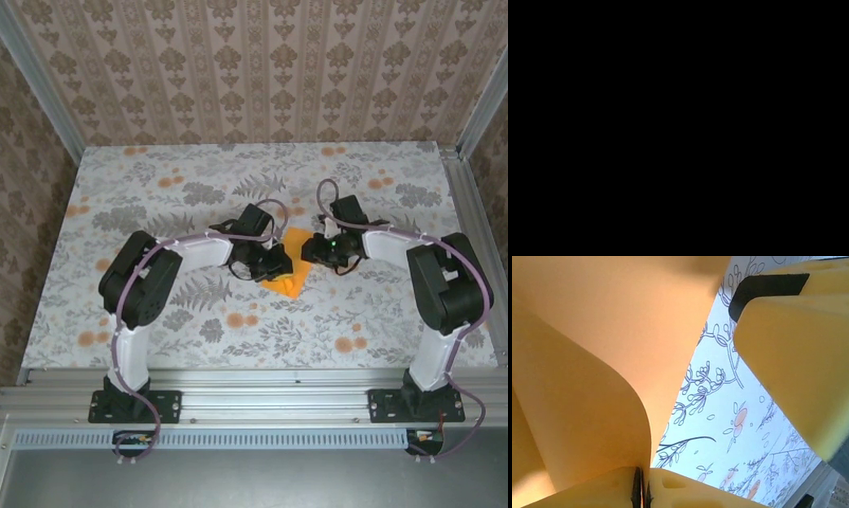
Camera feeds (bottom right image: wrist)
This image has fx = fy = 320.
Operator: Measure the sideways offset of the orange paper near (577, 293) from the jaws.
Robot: 17 millimetres left.
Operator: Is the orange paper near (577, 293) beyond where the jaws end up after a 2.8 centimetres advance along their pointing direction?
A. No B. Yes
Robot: A
